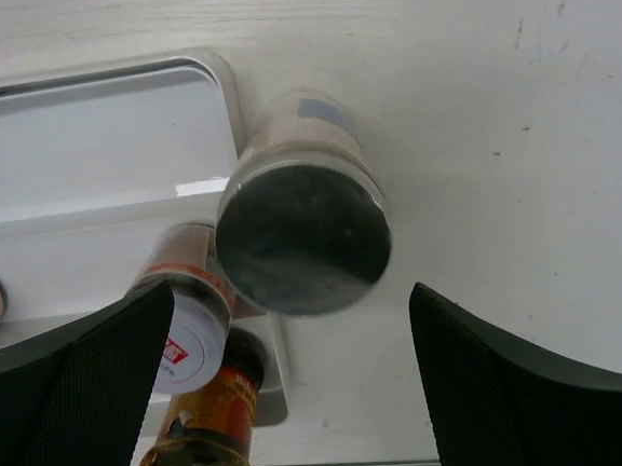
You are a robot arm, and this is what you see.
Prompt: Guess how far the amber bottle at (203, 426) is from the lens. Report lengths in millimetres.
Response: 242 millimeters

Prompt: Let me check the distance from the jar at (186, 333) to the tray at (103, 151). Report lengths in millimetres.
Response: 134 millimeters

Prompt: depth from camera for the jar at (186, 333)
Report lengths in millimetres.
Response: 209 millimeters

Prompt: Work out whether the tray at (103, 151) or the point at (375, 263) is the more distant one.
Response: the tray at (103, 151)

